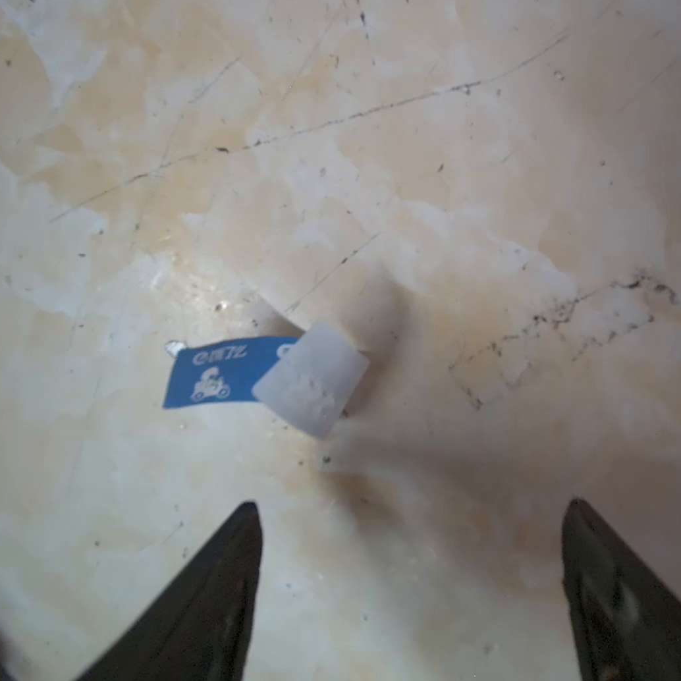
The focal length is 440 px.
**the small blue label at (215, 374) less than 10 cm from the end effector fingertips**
Yep.

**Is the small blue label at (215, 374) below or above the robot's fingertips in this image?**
Above.

